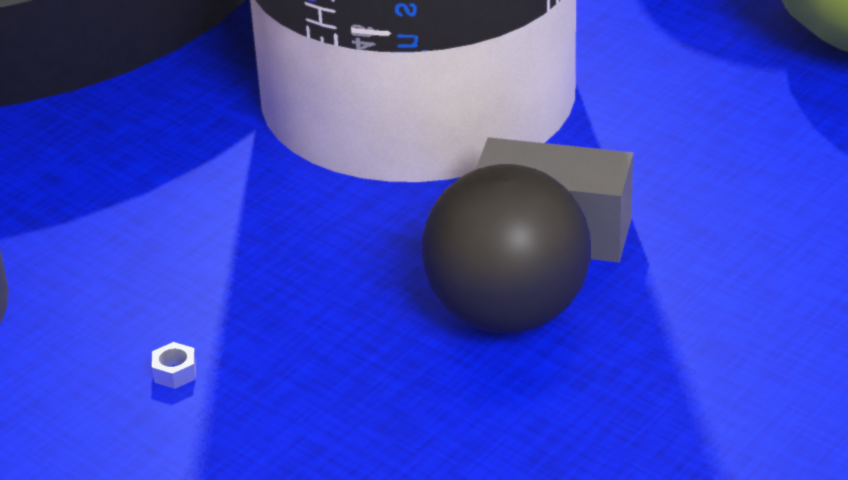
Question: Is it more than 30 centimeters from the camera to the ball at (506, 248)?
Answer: yep

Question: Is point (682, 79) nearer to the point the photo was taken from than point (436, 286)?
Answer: nope

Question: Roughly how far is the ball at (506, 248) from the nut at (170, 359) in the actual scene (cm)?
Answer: 8.5

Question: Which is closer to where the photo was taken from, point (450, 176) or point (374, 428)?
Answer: point (374, 428)

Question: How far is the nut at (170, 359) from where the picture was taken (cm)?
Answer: 48.2

